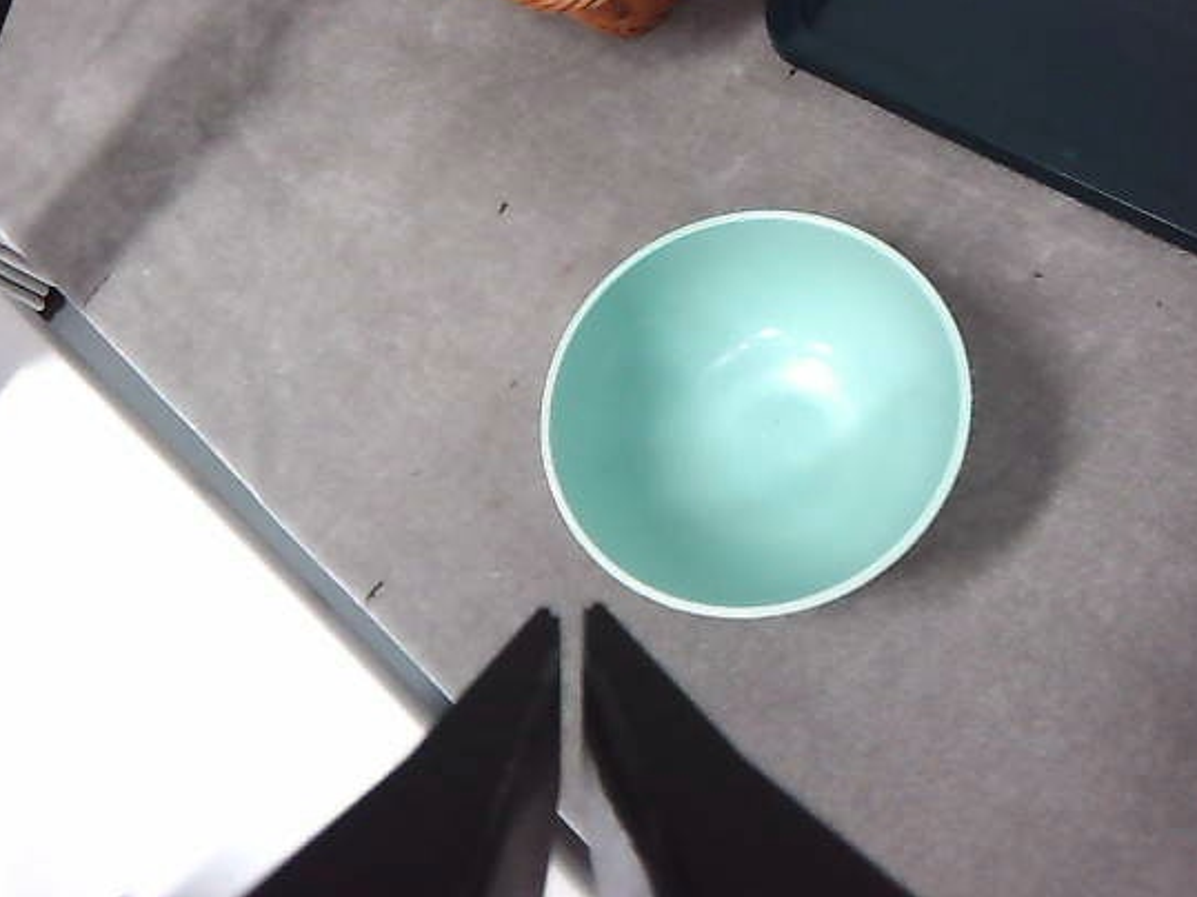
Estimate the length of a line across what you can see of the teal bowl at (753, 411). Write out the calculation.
Physical size ≈ 12.2 cm
Opposite edges: (542, 414), (969, 414)
Size in pixels = 969 − 542 = 427 px
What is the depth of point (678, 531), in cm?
31.7
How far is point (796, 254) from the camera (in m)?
0.31
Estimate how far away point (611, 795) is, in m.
0.09
